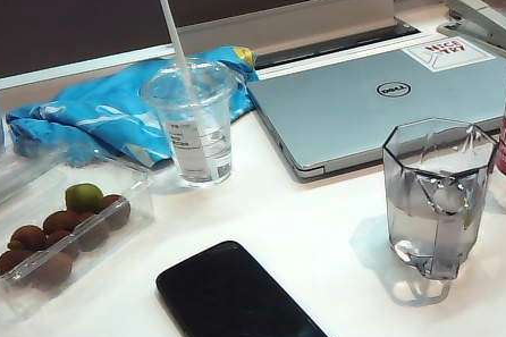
the mug measured length: 11.7 centimetres
breadth of the mug: 7.1 centimetres
